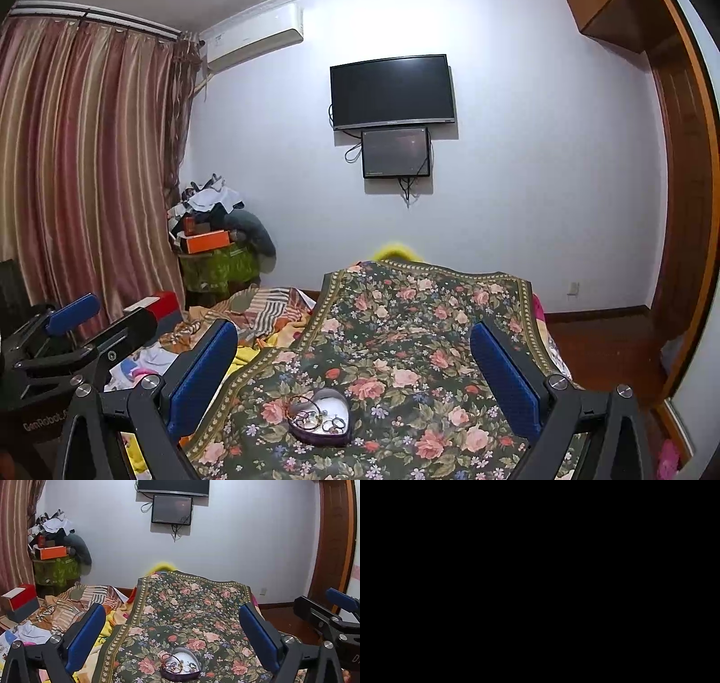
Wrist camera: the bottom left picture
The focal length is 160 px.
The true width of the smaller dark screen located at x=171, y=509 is 387 millimeters.
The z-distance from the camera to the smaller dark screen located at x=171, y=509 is 1570 millimeters.
